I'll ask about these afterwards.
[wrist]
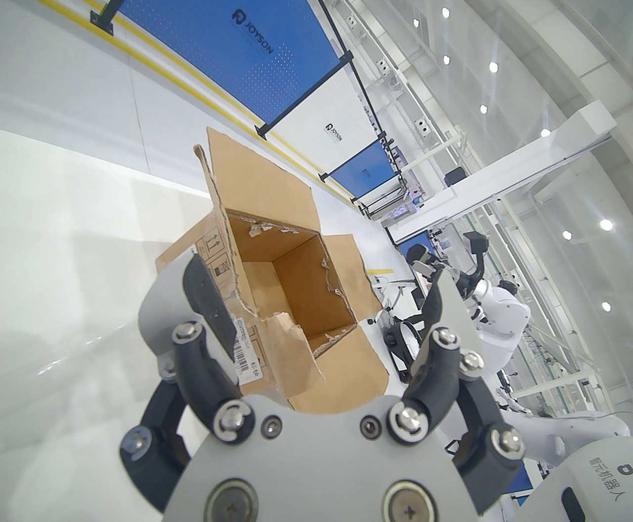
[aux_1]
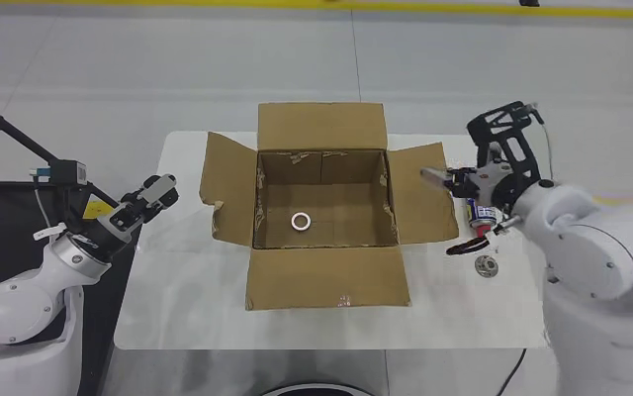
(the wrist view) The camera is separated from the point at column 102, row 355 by 0.3 meters.
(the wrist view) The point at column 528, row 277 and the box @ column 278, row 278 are 8.5 meters apart.
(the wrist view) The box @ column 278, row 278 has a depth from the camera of 0.6 meters.
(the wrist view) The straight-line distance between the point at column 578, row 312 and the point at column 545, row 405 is 3.0 meters.
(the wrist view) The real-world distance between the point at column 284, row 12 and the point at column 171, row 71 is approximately 0.9 meters.
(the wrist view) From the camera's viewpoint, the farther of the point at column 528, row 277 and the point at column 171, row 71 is the point at column 528, row 277.
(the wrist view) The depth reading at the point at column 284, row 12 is 1.6 meters.
